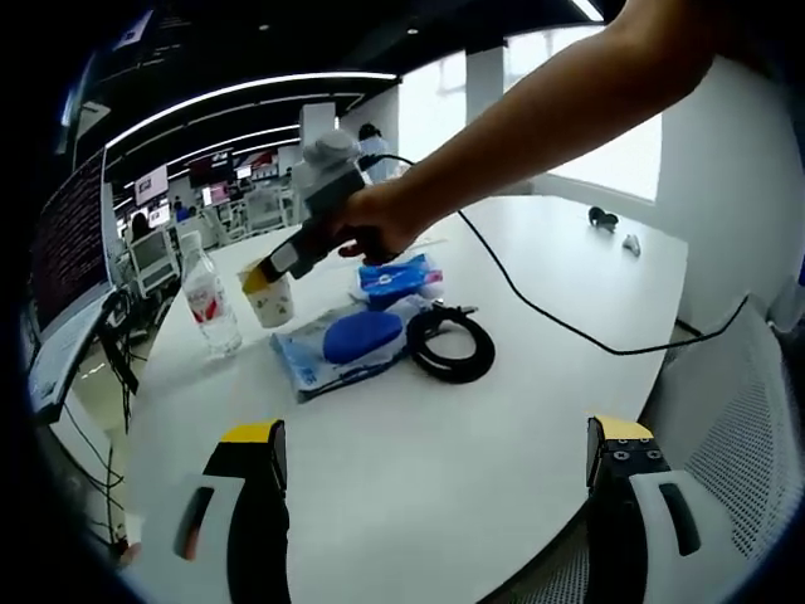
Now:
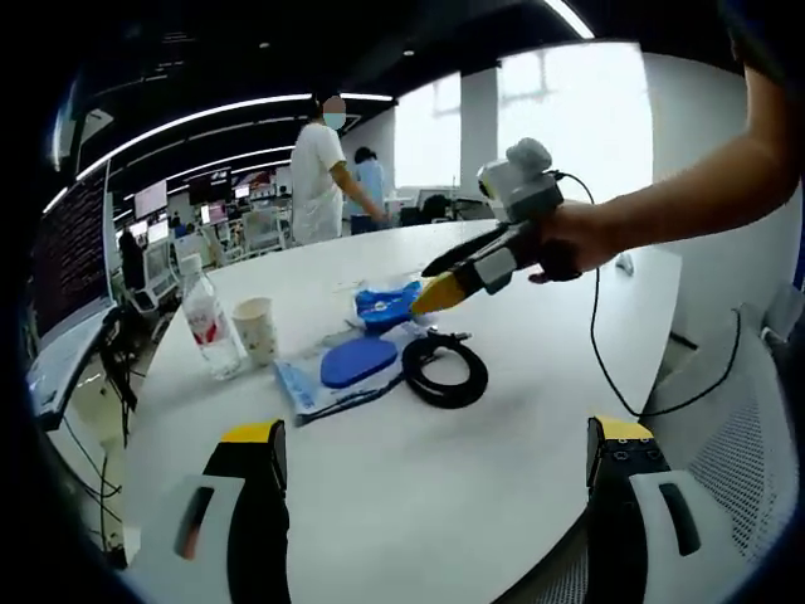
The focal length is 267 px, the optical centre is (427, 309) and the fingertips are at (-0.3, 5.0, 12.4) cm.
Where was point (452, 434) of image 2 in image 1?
[457, 411]
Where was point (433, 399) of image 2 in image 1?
[439, 373]
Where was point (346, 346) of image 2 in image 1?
[349, 320]
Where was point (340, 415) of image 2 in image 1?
[343, 391]
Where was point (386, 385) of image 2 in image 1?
[391, 359]
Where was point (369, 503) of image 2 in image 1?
[371, 483]
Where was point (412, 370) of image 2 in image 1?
[417, 344]
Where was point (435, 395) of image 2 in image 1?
[441, 370]
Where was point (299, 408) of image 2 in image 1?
[301, 384]
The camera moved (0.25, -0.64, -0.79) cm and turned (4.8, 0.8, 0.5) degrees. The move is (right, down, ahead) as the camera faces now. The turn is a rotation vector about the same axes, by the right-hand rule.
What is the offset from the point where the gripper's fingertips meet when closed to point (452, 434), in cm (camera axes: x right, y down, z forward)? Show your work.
In image 1: (457, 411)
Lens distortion: small
Without the rotation = (457, 411) rotated by (-4.8, -0.8, -0.5) degrees = (455, 437)
Parallax in x = 455 - 452 = 3 px, too small to triangulate
Depth ≈ 24.2 cm
Right of the camera ≈ 2.4 cm
Down from the camera ≈ 12.3 cm
From the fingertips = (right, down, depth) - fingertips = (2.4, 12.3, 24.2) - (-0.3, 5.0, 12.4) = (2.7, 7.3, 11.8) cm
Would the fingertips close on that exact spot? no
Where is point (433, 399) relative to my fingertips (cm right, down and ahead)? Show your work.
In image 1: (439, 373)
Lens distortion: small
Without the rotation = (439, 373) rotated by (-4.8, -0.8, -0.5) degrees = (436, 397)
Parallax in x = 436 - 433 = 3 px, too small to triangulate
Depth ≈ 27.9 cm
Right of the camera ≈ 0.6 cm
Down from the camera ≈ 9.7 cm
From the fingertips = (right, down, depth) - fingertips = (0.6, 9.7, 27.9) - (-0.3, 5.0, 12.4) = (0.9, 4.7, 15.5) cm
Would the fingertips close on that exact spot? no
